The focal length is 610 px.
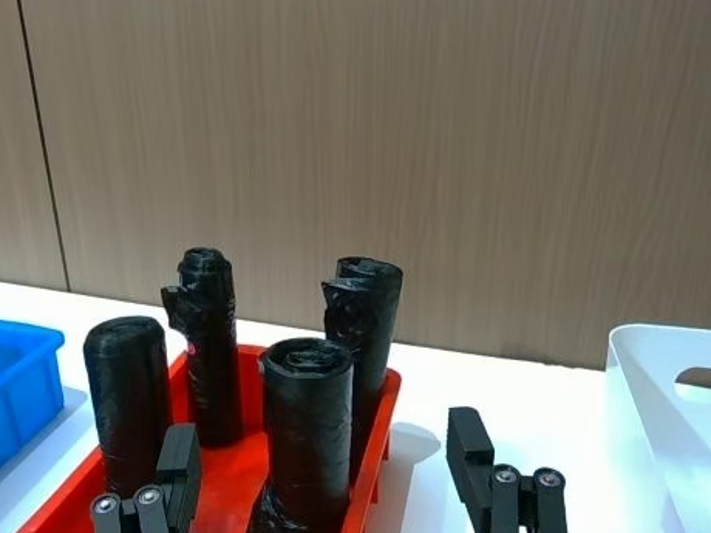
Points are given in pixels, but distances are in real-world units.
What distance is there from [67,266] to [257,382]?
382 mm

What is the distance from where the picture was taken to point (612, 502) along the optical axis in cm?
41.3

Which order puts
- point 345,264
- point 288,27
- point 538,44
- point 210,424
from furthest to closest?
point 288,27
point 538,44
point 210,424
point 345,264

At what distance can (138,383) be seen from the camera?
0.336 m

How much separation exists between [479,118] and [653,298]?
0.754ft

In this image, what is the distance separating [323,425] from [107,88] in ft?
1.598

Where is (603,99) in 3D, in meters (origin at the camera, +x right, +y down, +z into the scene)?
(0.207, -0.140, 0.520)

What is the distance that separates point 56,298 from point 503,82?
57.7 cm

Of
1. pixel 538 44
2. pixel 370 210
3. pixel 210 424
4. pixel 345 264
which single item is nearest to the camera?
pixel 345 264

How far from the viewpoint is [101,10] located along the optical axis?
1.954ft

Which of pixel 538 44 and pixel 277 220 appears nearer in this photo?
pixel 538 44

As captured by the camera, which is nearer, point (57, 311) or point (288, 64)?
point (288, 64)

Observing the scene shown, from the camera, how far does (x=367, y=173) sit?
0.597m

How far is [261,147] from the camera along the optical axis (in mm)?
613

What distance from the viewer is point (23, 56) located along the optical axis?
636 millimetres

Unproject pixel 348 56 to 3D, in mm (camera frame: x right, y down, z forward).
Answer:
(-7, -195, 556)

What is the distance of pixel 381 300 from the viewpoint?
0.413m

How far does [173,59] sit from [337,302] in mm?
344

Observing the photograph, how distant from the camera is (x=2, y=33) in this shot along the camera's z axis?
63.1 centimetres

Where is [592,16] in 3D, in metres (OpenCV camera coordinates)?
(0.191, -0.203, 0.497)

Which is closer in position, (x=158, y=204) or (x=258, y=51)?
(x=258, y=51)

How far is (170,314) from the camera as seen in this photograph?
44.7 centimetres

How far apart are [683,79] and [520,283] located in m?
0.222
